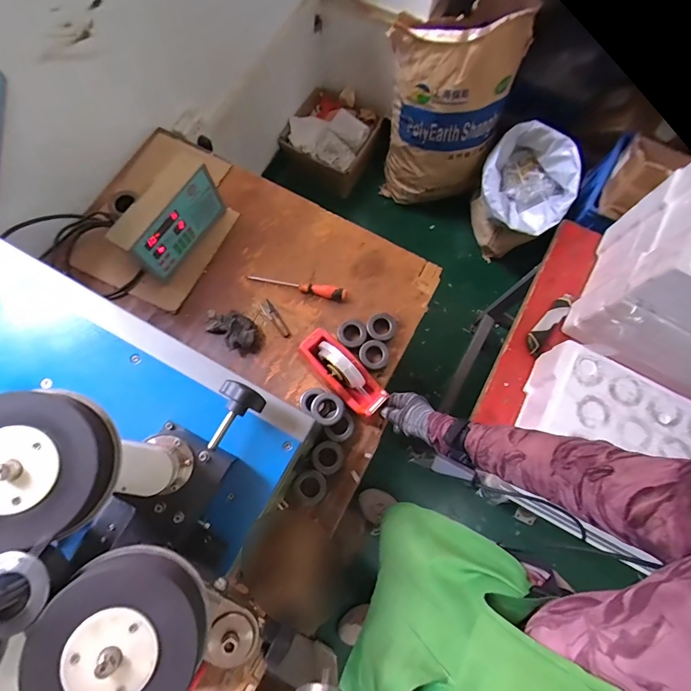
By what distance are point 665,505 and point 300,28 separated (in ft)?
5.254

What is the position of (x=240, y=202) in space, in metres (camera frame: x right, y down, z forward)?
(-0.239, -0.325, 0.872)

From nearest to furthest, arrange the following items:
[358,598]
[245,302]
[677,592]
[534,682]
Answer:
[677,592]
[534,682]
[245,302]
[358,598]

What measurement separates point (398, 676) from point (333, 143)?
1.553 m

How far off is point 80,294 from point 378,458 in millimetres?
1118

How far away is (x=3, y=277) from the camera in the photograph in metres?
0.563

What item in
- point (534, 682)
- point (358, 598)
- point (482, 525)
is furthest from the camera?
point (482, 525)

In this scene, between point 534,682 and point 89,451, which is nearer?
point 534,682

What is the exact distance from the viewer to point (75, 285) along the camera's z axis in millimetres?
578

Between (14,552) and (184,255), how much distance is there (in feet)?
2.093

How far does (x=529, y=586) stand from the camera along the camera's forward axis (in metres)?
0.461

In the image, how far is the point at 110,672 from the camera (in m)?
0.300

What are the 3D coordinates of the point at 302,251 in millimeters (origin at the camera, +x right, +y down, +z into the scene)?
(-99, -214, 873)

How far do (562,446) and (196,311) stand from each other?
71.5cm

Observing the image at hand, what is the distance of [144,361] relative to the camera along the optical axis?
1.881 feet

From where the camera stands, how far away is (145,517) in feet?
1.524

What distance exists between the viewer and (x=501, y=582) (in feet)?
1.520

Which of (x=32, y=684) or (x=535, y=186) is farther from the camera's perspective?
(x=535, y=186)

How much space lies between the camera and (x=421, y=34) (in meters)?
1.044

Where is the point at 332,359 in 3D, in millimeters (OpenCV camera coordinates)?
(-23, 26, 695)

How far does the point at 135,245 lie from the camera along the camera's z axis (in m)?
0.700

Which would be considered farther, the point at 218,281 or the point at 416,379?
the point at 416,379

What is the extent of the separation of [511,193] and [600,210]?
11.52 inches
